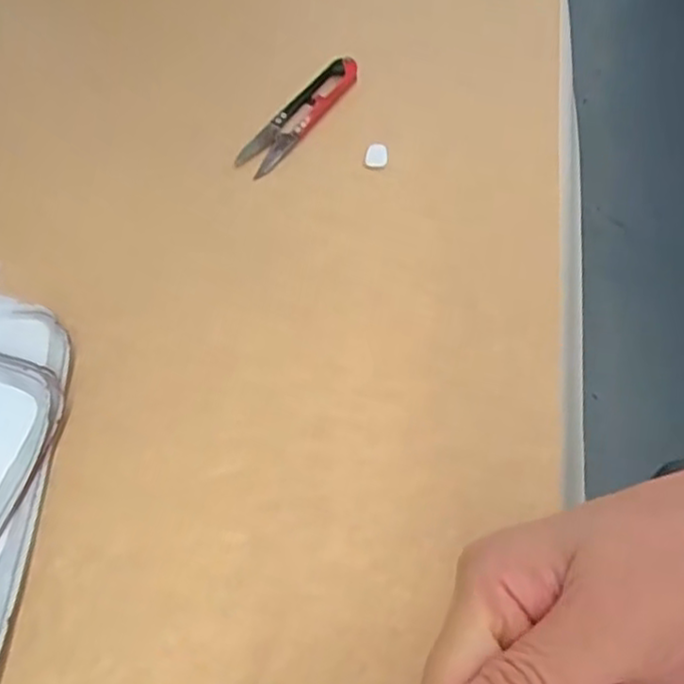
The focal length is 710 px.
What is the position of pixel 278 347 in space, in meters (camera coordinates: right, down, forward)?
(-0.033, 0.003, 0.367)

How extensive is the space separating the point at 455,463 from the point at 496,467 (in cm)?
1.9

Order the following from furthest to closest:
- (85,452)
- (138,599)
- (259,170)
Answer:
(259,170) → (85,452) → (138,599)

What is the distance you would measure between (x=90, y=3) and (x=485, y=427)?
43.8 centimetres

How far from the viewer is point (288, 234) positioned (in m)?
0.402

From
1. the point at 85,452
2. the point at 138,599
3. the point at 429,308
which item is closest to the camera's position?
the point at 138,599

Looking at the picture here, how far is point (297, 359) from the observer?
0.364 m

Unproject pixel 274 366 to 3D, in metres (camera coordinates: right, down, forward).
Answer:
(-0.034, 0.012, 0.361)

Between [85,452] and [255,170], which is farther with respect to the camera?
[255,170]

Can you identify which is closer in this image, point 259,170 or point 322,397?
point 322,397

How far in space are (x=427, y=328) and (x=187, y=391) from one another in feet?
0.414

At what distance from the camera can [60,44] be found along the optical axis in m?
0.547

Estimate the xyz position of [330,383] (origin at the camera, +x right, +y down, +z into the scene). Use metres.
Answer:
(-0.006, 0.021, 0.357)

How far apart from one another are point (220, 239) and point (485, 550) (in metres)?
0.249

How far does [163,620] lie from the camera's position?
0.304 meters

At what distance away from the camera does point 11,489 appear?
0.326 metres

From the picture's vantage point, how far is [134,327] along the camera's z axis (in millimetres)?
372

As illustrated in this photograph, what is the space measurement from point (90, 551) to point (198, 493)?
2.07 inches

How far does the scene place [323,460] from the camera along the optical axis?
13.25 inches

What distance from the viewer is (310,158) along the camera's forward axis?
0.424 meters

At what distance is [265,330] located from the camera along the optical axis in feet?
1.217

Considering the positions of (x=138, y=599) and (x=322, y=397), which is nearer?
(x=138, y=599)

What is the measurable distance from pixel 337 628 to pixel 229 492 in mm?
78
